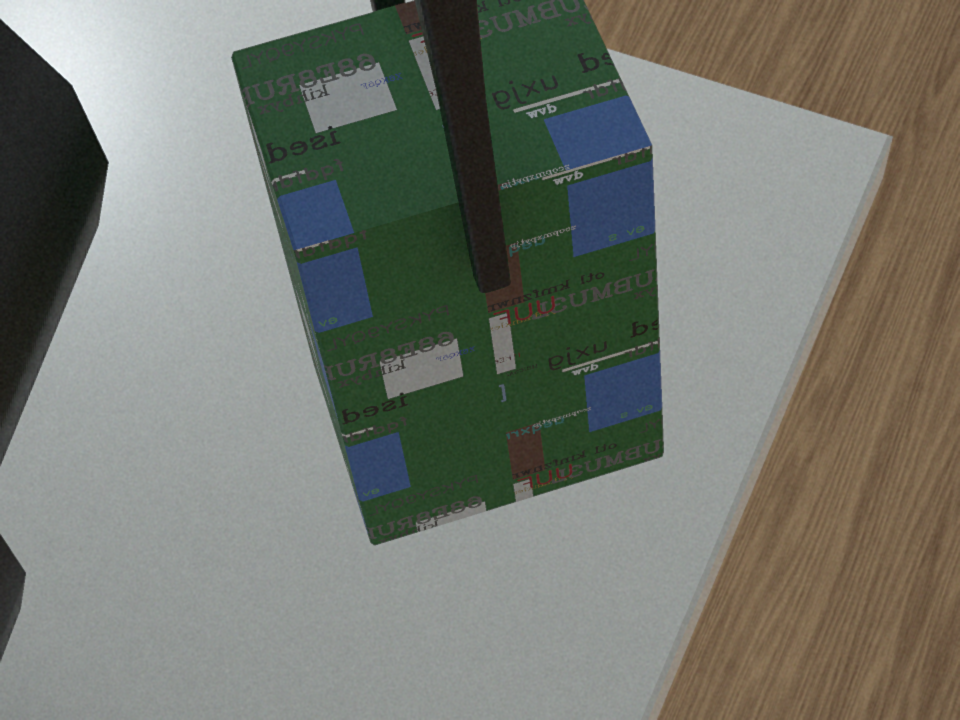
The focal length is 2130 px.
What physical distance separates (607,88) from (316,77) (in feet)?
0.212

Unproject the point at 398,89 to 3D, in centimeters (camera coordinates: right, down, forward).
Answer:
(-1.8, -5.9, 46.8)

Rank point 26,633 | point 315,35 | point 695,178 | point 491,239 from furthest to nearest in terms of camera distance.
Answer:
point 695,178 > point 26,633 > point 315,35 > point 491,239

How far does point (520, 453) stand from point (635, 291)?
6.1cm

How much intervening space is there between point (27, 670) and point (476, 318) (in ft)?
1.052

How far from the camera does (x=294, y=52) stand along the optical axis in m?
0.477

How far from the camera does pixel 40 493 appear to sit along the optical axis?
0.780 meters

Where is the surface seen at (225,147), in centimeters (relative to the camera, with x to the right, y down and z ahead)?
(-10.5, -8.8, 88.3)

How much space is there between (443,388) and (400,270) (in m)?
0.048

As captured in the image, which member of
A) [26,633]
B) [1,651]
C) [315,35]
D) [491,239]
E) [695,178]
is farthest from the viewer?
[695,178]

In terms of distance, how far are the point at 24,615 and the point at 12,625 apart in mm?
161

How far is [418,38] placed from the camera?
1.562 feet

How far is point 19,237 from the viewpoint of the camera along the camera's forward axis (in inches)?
15.79

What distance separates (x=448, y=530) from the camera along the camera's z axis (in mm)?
773

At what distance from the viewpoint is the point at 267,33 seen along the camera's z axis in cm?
92.3

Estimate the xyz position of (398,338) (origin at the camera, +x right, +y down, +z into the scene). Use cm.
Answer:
(-1.8, -0.5, 47.9)

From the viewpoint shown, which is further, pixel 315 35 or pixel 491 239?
pixel 315 35

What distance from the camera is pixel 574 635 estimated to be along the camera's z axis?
0.747m

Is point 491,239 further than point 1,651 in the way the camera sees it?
No

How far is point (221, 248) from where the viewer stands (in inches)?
33.49

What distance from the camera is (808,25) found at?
2179 millimetres

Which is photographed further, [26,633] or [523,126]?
[26,633]
